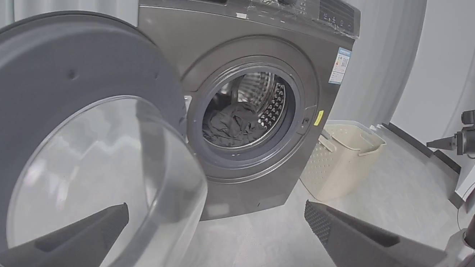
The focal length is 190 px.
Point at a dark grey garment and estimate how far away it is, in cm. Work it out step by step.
Pixel: (233, 127)
Edge pixels: (224, 108), (240, 145)
Size in the image = √((240 - 224)² + (145 - 108)²) = 40 px
True size ≈ 14.9 cm
Distance from the camera = focal length · true size / size in the image = 190 · 14.9 / 40 = 70.8 cm
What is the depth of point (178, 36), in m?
0.352
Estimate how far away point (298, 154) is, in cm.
61.9
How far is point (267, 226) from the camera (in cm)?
69.3
